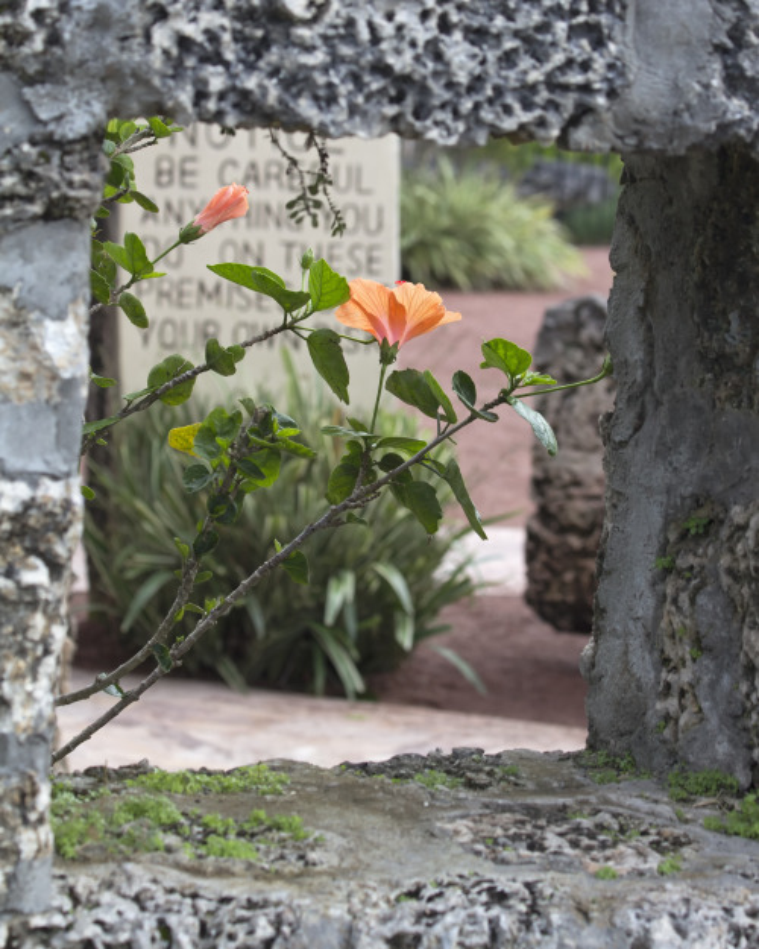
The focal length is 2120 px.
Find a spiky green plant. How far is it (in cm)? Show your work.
Position in the image: (280, 612)
Edge pixels: (94, 503), (471, 670)
Span in the image = √((471 - 94)² + (670 - 503)²) = 412 px
Physical span ≈ 90.7 cm
Distance = focal length · physical span / span in the image = 2120 · 90.7 / 412 = 466.7 cm
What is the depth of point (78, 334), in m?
2.23
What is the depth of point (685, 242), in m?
2.45
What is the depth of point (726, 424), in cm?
244.4
